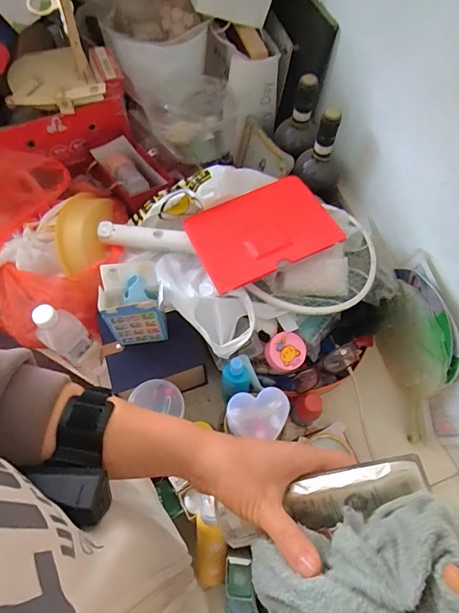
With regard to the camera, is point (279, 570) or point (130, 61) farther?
point (130, 61)

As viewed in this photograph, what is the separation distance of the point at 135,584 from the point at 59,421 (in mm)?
126

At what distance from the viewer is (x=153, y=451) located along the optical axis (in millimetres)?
308

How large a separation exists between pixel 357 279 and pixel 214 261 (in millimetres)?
234

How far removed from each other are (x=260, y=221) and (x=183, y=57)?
13.70 inches

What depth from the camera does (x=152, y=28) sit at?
0.678 metres

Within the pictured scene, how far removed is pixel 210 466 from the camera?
299mm

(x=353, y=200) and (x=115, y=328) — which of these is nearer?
(x=115, y=328)

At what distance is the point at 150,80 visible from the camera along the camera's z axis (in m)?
0.718

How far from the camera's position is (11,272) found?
0.651 m

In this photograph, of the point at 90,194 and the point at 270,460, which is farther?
the point at 90,194

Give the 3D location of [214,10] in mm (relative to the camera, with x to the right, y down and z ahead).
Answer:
(-26, -517, 690)

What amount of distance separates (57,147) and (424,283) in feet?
2.249

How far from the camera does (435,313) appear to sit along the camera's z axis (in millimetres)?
593

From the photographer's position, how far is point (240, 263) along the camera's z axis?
59.8cm

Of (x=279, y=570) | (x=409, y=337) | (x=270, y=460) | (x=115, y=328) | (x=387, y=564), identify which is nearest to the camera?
(x=387, y=564)

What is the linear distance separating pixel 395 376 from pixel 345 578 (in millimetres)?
562

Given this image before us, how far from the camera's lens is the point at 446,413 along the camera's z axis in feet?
2.124

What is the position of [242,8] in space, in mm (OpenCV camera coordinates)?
(24, -529, 701)

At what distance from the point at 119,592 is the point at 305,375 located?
502 mm

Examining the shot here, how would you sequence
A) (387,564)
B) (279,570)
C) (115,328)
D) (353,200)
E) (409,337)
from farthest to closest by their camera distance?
(353,200) > (409,337) > (115,328) > (279,570) > (387,564)

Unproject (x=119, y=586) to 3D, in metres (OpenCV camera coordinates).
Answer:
(-0.065, 0.165, 0.232)

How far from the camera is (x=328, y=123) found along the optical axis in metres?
0.644
